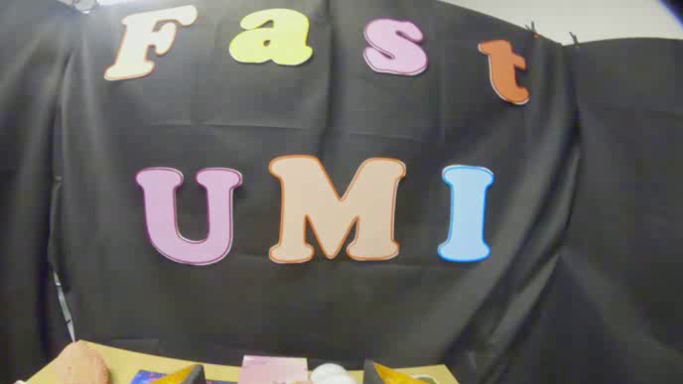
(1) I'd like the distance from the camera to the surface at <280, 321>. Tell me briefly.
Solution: The camera is 85.3 centimetres from the surface at <280, 321>.
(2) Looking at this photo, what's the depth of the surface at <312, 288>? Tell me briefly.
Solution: Roughly 86.7 centimetres.
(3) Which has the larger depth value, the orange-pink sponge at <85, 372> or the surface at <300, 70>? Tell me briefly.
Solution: The surface at <300, 70> is further.
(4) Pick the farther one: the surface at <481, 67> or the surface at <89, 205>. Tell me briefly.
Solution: The surface at <481, 67> is further.
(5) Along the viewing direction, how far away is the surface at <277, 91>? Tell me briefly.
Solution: The depth is 87.1 centimetres.
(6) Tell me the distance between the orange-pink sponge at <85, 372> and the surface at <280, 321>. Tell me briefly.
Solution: About 56.7 centimetres apart.
